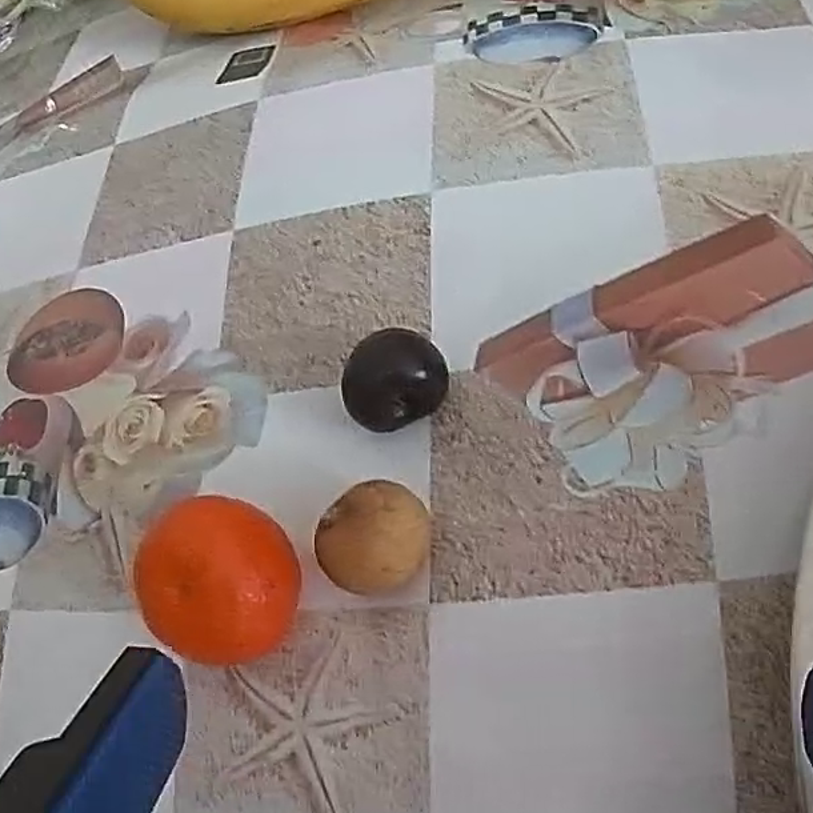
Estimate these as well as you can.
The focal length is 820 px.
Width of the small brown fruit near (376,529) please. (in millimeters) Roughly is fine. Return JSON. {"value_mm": 27}
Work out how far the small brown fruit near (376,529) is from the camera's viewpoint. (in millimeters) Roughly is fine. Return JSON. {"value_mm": 176}
